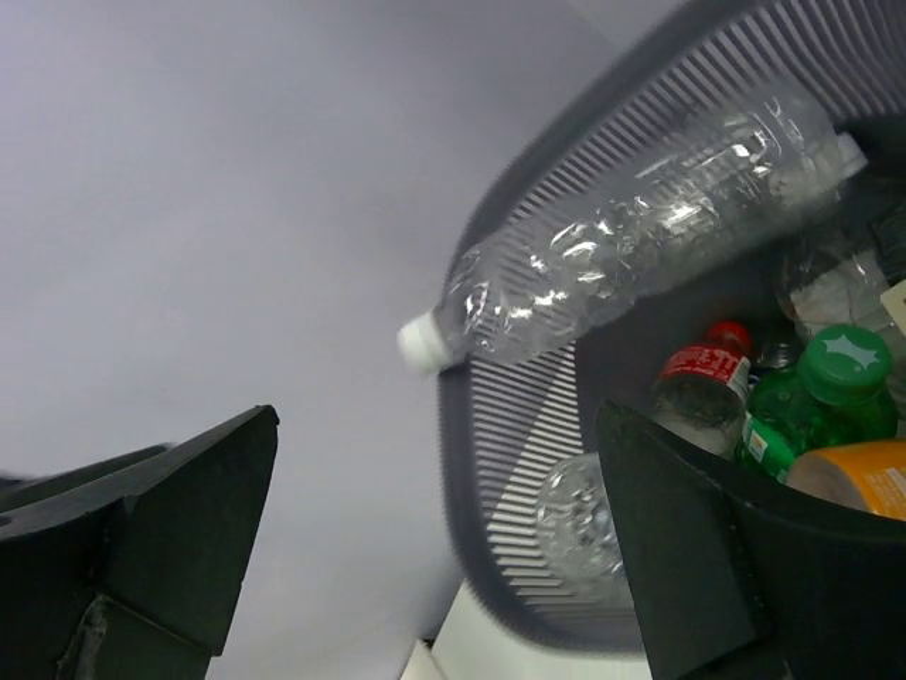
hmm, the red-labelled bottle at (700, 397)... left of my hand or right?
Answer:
Right!
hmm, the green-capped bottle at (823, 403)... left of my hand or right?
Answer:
Right!
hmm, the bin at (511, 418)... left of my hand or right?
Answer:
Right!
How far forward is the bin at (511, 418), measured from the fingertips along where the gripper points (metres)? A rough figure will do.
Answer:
0.08 m ahead.
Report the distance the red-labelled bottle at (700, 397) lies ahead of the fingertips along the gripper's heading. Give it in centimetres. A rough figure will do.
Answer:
Approximately 11 cm.
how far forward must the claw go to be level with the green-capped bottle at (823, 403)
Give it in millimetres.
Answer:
59 mm.
